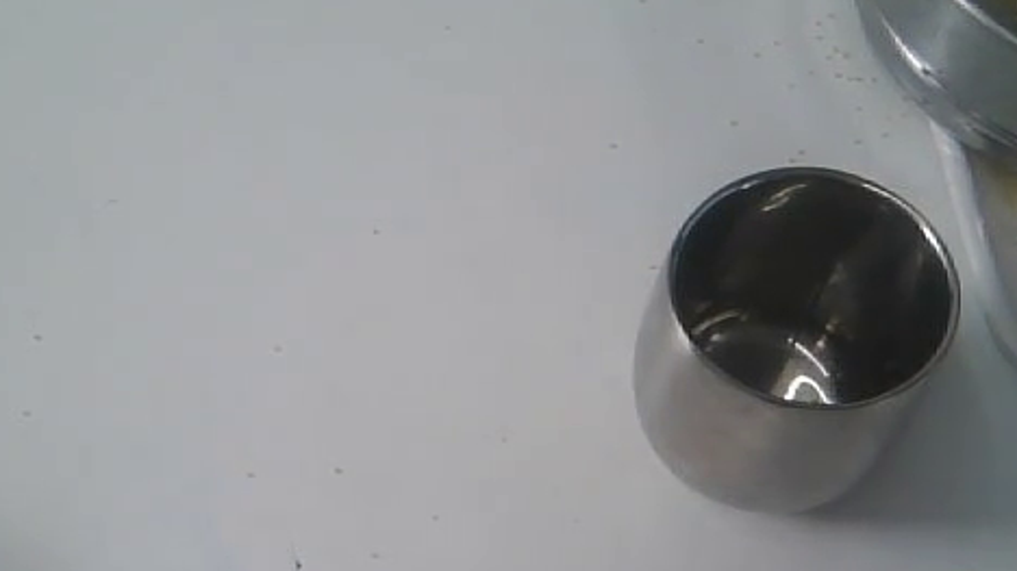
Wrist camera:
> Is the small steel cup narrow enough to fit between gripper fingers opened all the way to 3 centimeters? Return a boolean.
false
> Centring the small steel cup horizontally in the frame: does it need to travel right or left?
left
